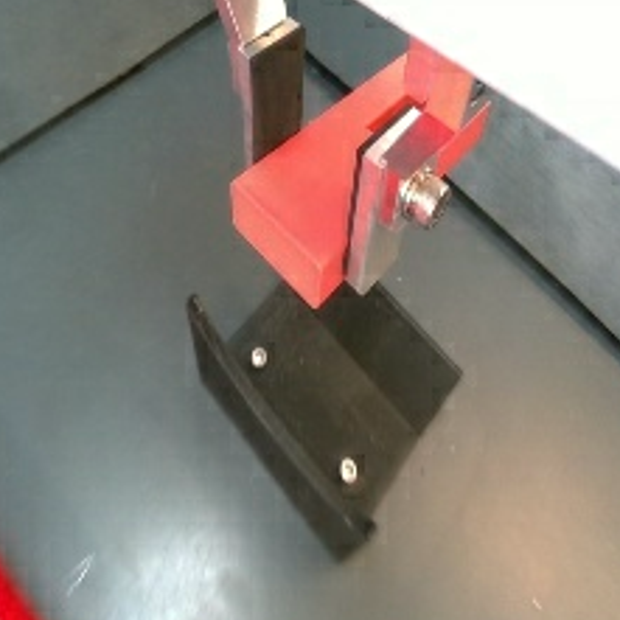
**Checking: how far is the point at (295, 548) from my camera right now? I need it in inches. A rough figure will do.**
10 in.

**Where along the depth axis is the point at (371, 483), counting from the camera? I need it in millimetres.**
About 262 mm from the camera.

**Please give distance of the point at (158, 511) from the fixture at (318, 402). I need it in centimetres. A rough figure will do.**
That's roughly 11 cm.

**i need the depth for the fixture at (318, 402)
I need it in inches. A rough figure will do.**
11 in from the camera.

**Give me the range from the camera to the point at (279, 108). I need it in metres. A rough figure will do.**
It's roughly 0.14 m from the lens.

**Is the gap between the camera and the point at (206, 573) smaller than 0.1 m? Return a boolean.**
False

